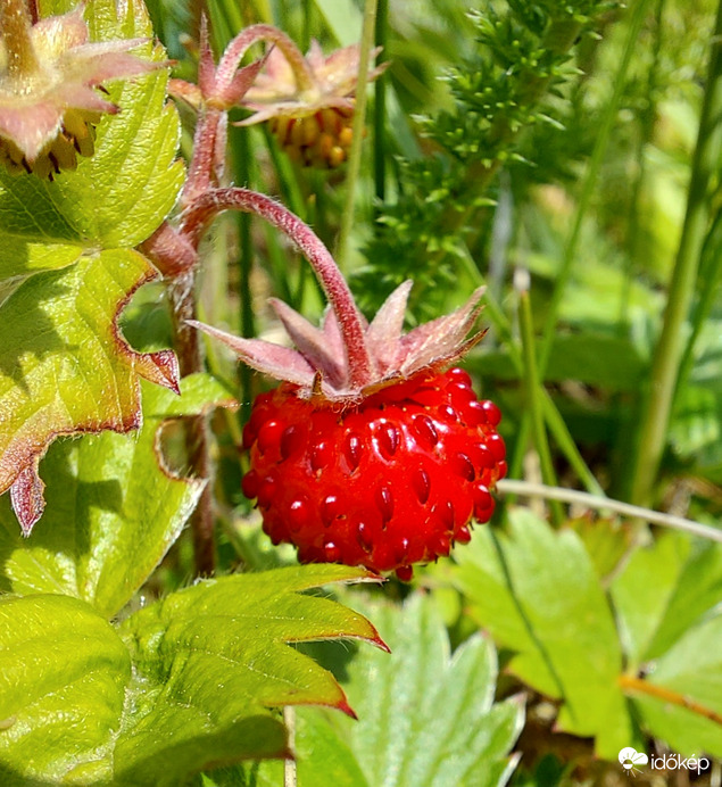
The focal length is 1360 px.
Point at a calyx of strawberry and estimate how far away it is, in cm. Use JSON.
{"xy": [348, 332], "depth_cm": 6.3}
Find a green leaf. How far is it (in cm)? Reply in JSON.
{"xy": [549, 622], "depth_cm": 8.2}
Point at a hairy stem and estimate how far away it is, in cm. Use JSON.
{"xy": [193, 423], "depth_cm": 7.1}
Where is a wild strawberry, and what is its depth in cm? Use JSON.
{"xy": [367, 428], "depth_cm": 6.2}
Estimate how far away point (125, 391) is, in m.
0.058
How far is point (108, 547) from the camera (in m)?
0.065
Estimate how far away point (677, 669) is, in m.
0.083
